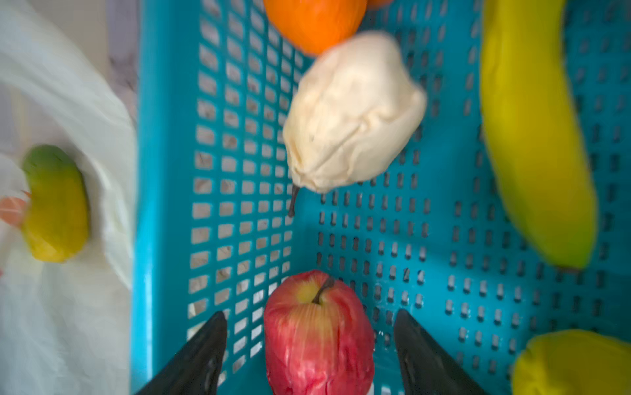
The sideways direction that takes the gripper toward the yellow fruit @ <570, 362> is right.
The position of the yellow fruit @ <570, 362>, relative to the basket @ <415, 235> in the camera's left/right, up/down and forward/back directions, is 45 millimetres right, 44 millimetres down and 51 millimetres back.
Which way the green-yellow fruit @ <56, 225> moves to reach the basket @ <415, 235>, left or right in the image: right.
